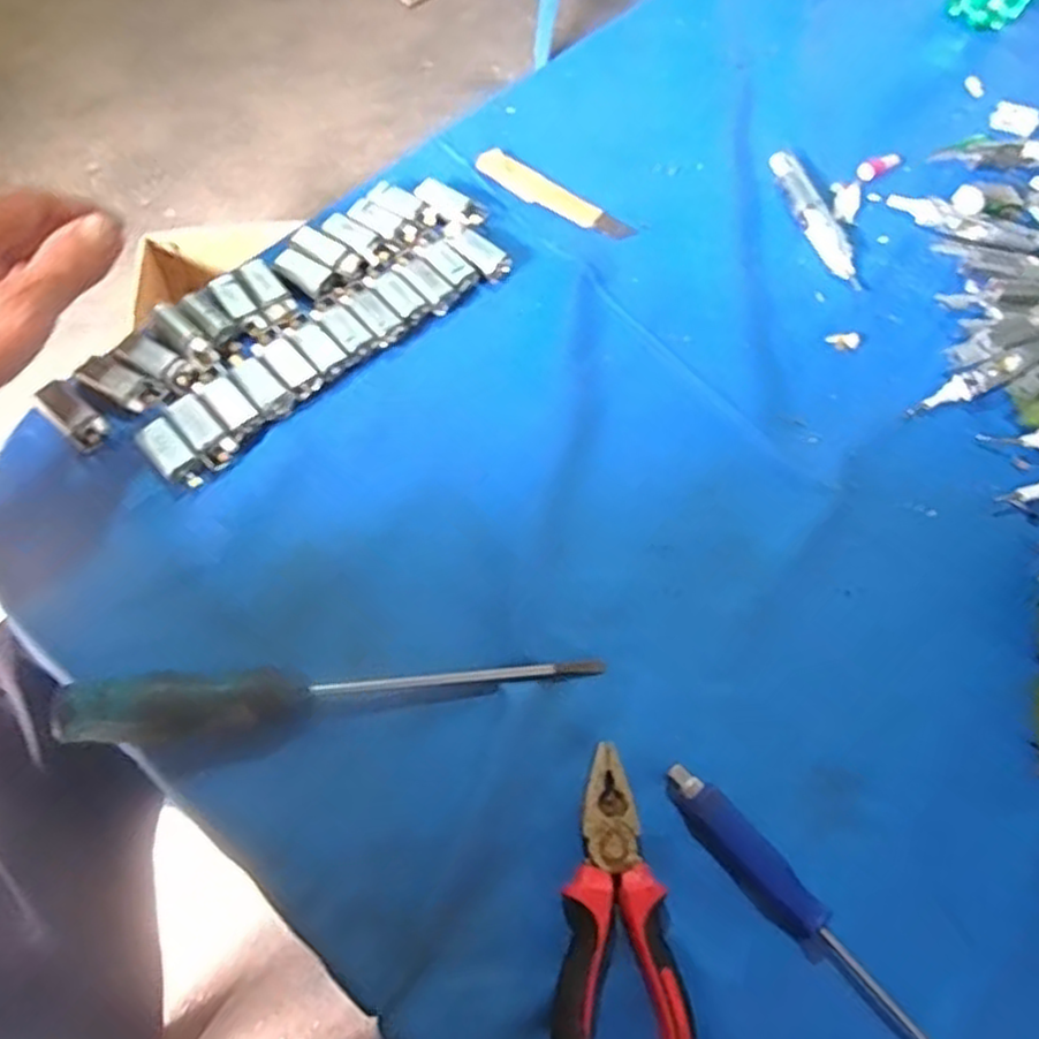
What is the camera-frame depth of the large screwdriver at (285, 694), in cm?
38.0
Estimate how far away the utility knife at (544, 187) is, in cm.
55.1
